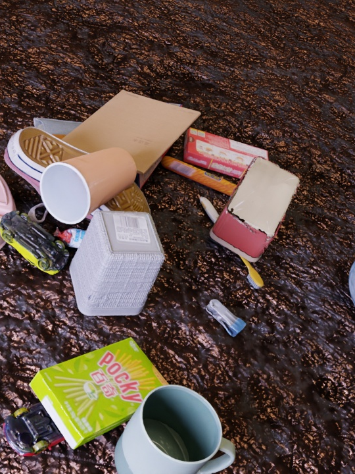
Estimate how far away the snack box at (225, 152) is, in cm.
106.8
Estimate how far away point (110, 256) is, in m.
0.72
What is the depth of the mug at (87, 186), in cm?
77.9
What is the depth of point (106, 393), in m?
0.66
